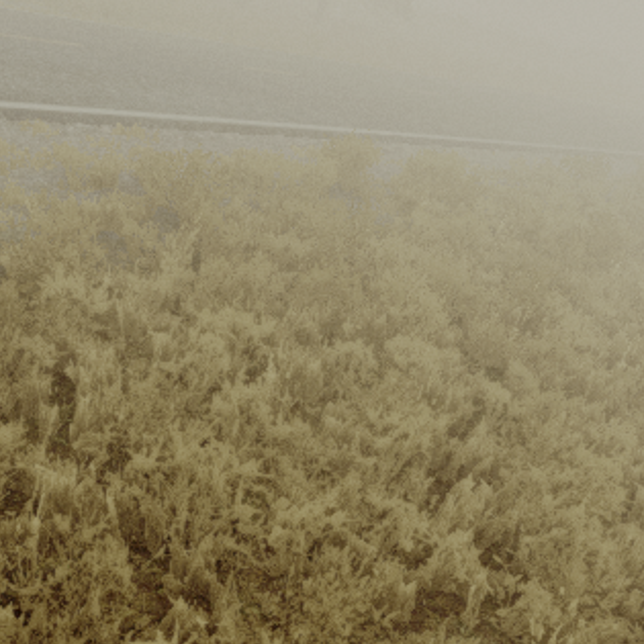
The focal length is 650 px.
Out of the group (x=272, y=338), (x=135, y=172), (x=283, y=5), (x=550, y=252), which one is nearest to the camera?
(x=272, y=338)

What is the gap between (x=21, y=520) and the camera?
10.2 ft

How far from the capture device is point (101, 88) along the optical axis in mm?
10278

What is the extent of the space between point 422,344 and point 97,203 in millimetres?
3775

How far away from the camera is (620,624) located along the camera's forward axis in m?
3.43

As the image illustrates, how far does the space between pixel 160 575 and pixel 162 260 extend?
3.17 metres

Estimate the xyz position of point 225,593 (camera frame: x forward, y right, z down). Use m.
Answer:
(2.86, -0.44, 1.25)

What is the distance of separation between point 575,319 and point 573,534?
3.47m

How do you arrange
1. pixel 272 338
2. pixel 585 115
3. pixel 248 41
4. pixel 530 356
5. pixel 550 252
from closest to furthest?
pixel 272 338 → pixel 530 356 → pixel 550 252 → pixel 248 41 → pixel 585 115

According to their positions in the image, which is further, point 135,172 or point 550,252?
point 550,252

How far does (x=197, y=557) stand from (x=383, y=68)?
68.6 ft

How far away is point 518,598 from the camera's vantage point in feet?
12.5

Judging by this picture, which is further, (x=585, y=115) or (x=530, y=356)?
(x=585, y=115)

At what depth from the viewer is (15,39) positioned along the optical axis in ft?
37.5

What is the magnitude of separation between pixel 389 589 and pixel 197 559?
103cm

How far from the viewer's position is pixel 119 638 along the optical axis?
2913 mm

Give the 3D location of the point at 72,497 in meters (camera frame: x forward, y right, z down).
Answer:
(3.33, -1.33, 0.94)

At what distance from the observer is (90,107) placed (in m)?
9.45

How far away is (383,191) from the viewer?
393 inches

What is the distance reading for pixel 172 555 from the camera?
10.3ft

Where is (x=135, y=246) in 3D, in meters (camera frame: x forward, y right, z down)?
(6.12, -1.73, -0.67)

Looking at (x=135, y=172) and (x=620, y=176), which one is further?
(x=620, y=176)
